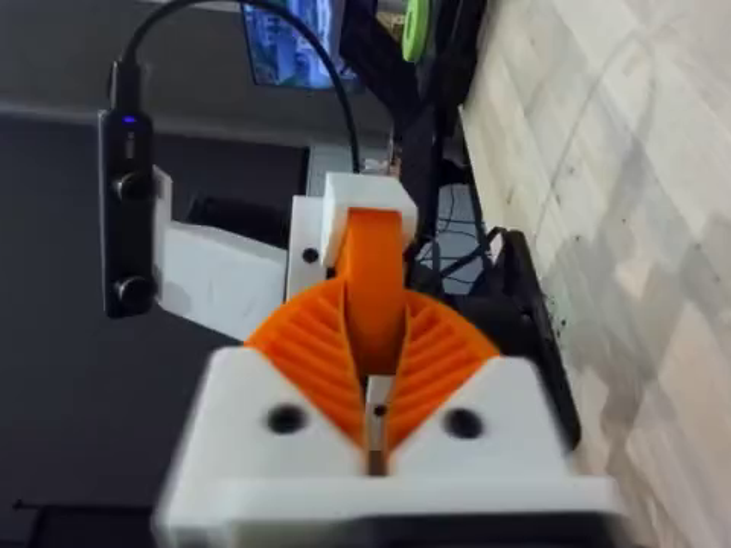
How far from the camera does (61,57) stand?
2.884 meters

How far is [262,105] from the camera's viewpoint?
3.256 meters

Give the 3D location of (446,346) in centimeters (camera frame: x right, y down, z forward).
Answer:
(2.3, 2.0, 15.7)

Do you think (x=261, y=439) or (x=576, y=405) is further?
(x=576, y=405)

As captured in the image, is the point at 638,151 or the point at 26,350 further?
the point at 26,350

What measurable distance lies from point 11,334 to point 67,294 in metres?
0.266

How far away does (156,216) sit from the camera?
1.075ft

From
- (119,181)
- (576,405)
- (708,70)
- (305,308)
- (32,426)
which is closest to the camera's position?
(305,308)

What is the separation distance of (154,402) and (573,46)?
2097 mm

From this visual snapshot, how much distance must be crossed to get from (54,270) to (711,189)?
2725 mm

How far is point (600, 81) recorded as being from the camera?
15.13 inches

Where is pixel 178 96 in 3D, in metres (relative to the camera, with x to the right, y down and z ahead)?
(-1.082, -1.030, 3.200)

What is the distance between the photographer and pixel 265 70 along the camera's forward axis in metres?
1.686

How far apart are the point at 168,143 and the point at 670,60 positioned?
3247 mm

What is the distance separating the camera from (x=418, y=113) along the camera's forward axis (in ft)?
3.414

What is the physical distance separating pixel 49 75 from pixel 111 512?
234.8 centimetres

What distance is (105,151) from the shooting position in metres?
0.311

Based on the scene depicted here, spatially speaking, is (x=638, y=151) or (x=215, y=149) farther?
(x=215, y=149)

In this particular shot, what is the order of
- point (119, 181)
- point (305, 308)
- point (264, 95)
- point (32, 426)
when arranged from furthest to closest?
point (264, 95)
point (32, 426)
point (119, 181)
point (305, 308)

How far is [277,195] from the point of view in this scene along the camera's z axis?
304.9 centimetres

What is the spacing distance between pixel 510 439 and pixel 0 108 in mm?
3683

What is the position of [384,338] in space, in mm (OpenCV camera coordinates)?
(6, 20, 171)

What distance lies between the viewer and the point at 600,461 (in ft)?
1.132
